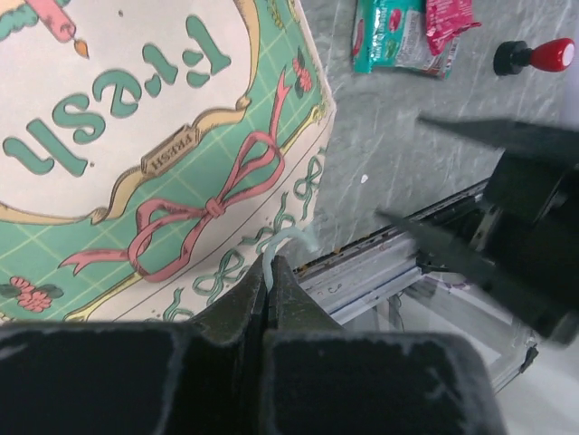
Measure the straight-line distance from the small red-topped black button near (539, 55) to the point at (471, 268). Give it in inches.
Answer:
13.6
Roughly how much farther back than the teal-red packet near (398, 37) is the small red-topped black button near (539, 55)? Give it in inches.
Answer:
3.6
Estimate the true distance between the teal-red packet near (398, 37) and the point at (554, 310). Give it in inches.
Answer:
10.1
What distance is the point at (471, 268) from the camera at? Give it in inches.
Answer:
8.6
What's the spatial distance between the point at (526, 393) and the point at (326, 284)? Give it in inches.
Answer:
40.6
Give the depth of the point at (541, 267) relative to the camera. Give it in inches.
Answer:
8.3
Check the photo: how much farther is the point at (497, 342) than the point at (326, 212)? Give it in inches.
Answer:
20.6
If you measured from the camera, would the point at (554, 310) or the point at (326, 284) be closer?
Answer:
point at (554, 310)
